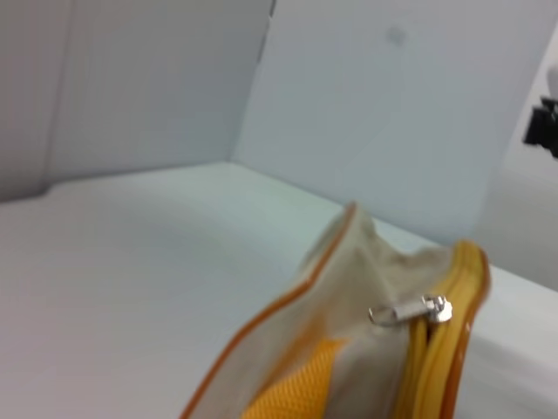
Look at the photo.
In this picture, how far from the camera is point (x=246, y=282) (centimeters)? I'd say 48.6 cm.
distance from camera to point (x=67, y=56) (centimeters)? I'd estimate 53.2 cm.
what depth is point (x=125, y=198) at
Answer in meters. About 0.601 m from the camera.
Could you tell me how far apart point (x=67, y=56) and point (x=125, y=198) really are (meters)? 0.160 m or so.
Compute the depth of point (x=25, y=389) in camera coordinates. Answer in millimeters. It's about 283 mm away.
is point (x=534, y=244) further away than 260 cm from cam No
